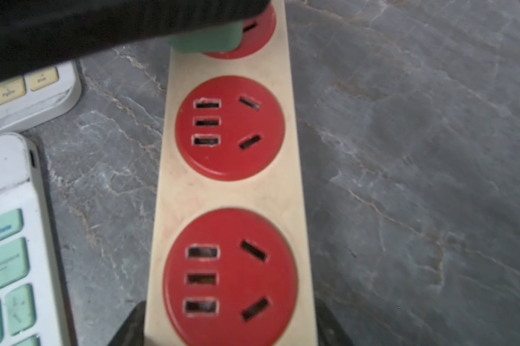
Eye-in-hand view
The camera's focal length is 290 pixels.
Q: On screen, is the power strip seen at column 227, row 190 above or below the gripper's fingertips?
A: In the photo, the power strip seen at column 227, row 190 is above the gripper's fingertips.
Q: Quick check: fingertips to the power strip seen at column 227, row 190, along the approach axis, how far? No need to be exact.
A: 0.01 m more.
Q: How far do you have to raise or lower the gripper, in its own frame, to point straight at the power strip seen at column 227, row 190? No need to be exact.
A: The gripper should go 0.04 m up.
